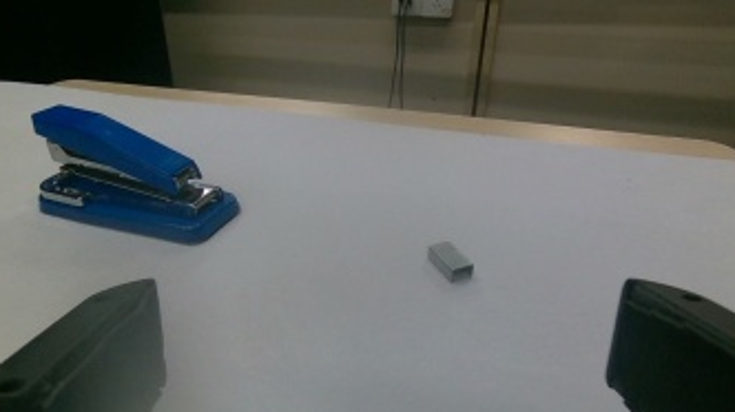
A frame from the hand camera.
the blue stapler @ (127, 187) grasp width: 6 cm
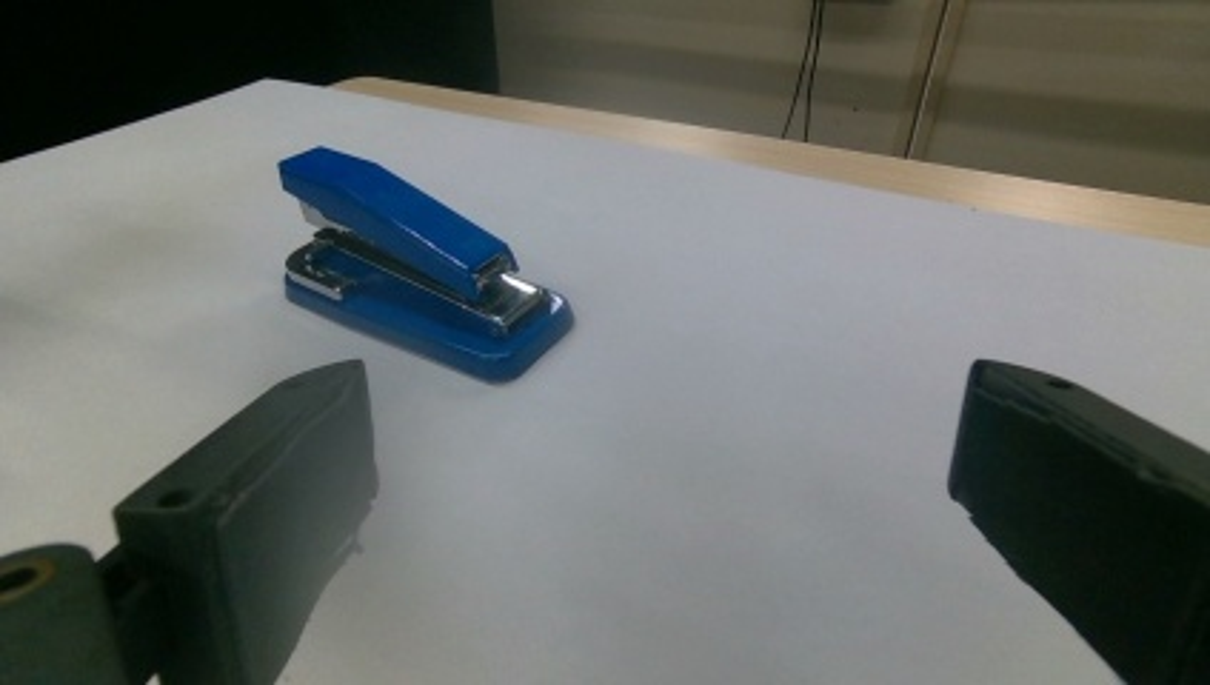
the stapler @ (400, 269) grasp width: 6 cm
